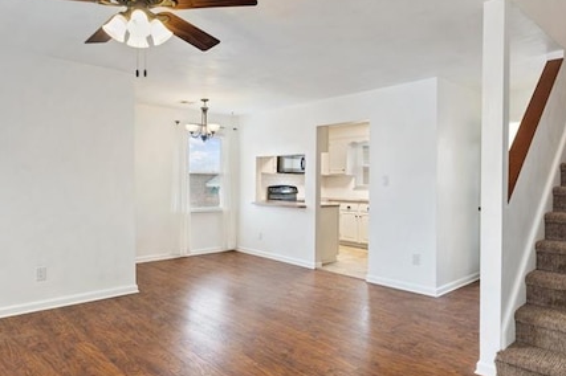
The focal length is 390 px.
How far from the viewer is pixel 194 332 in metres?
3.24

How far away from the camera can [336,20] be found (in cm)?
286

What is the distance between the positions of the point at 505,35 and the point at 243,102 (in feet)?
12.5

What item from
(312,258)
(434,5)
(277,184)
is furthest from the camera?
(277,184)

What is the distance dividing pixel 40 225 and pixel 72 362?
1618mm

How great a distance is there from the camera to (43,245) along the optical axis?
3734 mm

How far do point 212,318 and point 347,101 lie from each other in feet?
10.9

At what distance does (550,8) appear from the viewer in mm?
3137

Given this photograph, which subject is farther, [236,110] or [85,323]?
[236,110]

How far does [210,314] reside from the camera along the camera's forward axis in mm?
3702

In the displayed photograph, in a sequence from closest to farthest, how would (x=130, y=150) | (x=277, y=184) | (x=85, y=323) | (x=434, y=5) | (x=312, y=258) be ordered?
(x=434, y=5) < (x=85, y=323) < (x=130, y=150) < (x=312, y=258) < (x=277, y=184)

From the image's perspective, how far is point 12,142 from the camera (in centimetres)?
353

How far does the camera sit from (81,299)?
397 cm

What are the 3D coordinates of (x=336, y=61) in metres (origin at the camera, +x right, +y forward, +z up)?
(0.52, 3.82, 1.25)

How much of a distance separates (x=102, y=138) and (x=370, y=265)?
356 centimetres

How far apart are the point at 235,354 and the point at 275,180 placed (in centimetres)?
441

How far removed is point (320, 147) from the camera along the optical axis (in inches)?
227

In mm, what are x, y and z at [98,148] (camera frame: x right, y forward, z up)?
(-1988, 4076, 422)

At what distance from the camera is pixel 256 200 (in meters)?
6.76

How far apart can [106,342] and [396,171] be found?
142 inches

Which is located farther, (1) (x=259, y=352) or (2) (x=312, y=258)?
(2) (x=312, y=258)

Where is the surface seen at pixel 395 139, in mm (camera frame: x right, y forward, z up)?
(1374, 4820, 597)

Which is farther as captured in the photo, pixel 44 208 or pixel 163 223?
pixel 163 223
